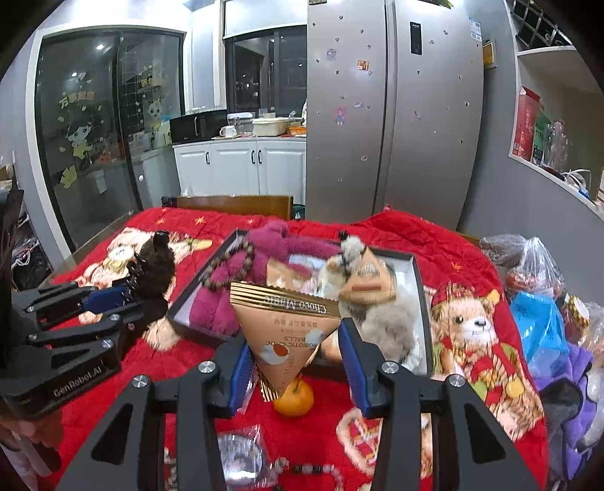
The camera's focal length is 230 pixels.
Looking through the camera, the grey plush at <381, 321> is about 188 mm away.
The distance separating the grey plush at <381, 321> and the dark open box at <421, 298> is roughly 127 mm.
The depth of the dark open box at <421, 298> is 276 mm.
